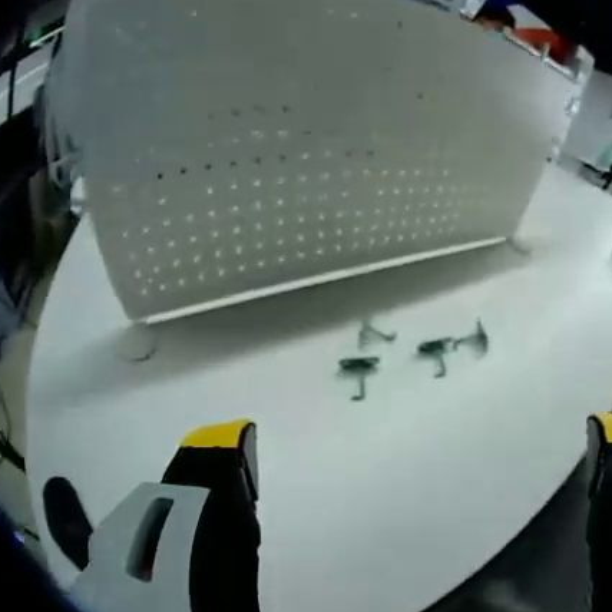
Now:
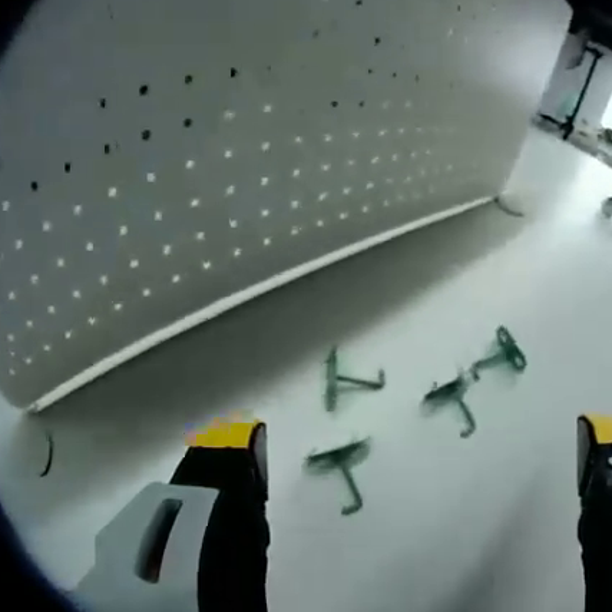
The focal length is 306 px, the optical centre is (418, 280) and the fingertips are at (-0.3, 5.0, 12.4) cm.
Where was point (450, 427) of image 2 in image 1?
[431, 370]
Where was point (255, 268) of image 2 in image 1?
[314, 265]
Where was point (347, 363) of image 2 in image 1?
[372, 324]
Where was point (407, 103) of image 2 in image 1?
[438, 148]
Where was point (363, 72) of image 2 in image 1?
[407, 119]
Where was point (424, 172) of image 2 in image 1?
[447, 209]
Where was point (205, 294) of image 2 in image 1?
[279, 277]
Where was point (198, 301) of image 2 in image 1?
[273, 280]
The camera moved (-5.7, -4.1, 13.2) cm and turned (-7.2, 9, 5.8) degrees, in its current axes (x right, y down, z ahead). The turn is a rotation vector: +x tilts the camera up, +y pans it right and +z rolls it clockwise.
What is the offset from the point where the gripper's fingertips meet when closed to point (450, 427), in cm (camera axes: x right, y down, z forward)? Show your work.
In image 1: (431, 370)
Lens distortion: too large to triangulate
Estimated depth ≈ 19.8 cm
Right of the camera ≈ 2.3 cm
Down from the camera ≈ 10.5 cm
From the fingertips = (right, down, depth) - fingertips = (2.3, 10.5, 19.8) - (-0.3, 5.0, 12.4) = (2.6, 5.5, 7.4) cm
Between the fingers? no
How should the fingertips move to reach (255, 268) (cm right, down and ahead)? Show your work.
In image 1: (314, 265)
Lens distortion: large, but it has little effect on this depth
With the camera's turn undone = (314, 265) rotated by (7.2, -9, -5.8) degrees = (252, 238)
Parallax in y = 238 - 268 = -30 px
Pixels from centre = 238 - 280 = -42 px
Depth = (focal length · move down - pixels from centre · move ahead) / parallax = (306 · (-4.1) - (-42) · 13.2) / (-30) = (-1254.6 - (-554.4)) / (-30) = -700.2 / (-30) = 23.3 cm
Right of the camera ≈ -13.8 cm
Down from the camera ≈ -1.0 cm
From the fingertips = (right, down, depth) - fingertips = (-13.8, -1.0, 23.3) - (-0.3, 5.0, 12.4) = (-13.5, -6.0, 10.9) cm
Between the fingers? no
